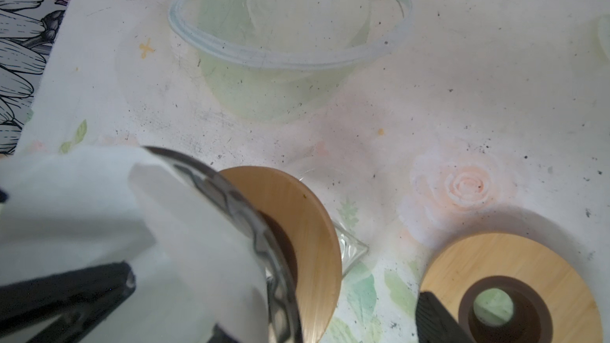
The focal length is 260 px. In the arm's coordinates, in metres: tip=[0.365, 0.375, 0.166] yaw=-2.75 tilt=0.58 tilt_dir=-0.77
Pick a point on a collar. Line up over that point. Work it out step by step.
Collar: pixel (308, 233)
Where the gripper would land: (379, 225)
Offset right in the picture ≈ -0.021 m
Offset up in the picture ≈ 0.016 m (measured in the arm's xy plane; from this camera angle, the point appears below the landing spot)
Picture right, in the arm's axes = (cos(yaw), sin(yaw)) = (cos(-2.75), sin(-2.75)) = (-0.924, -0.382)
Picture up, in the arm's axes = (-sin(yaw), cos(yaw)) = (0.382, -0.924)
Move = offset right · picture right + offset up · picture up = -0.021 · (-0.924, -0.382) + 0.016 · (0.382, -0.924) = (0.026, -0.007) m
Goal = tip + move = (0.365, 0.375) + (0.026, -0.007) = (0.391, 0.368) m
Distance to move = √(0.026² + (-0.007)²) = 0.027 m
Lined up to begin with (within 0.02 m)? 0.027 ≥ 0.02, so no
